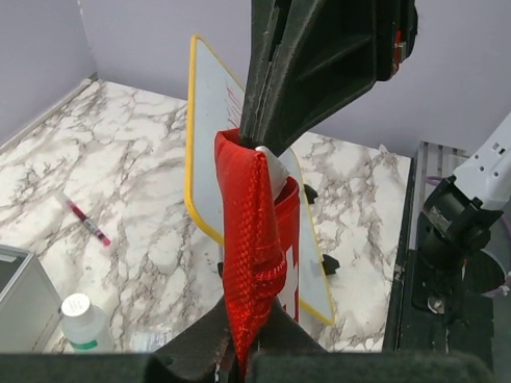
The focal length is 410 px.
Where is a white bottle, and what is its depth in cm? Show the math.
Pixel: (84, 324)
Edge pixels: (61, 323), (107, 323)
Size in the image = 107 − 61 = 46 px
Real size ≈ 4.7 cm
Depth = focal length × real size / size in the image = 410 × 4.7 / 46 = 41.9 cm
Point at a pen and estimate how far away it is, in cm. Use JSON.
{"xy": [88, 223], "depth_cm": 62.7}
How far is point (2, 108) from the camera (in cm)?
72.7
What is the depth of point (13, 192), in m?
0.66
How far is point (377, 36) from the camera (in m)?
0.19
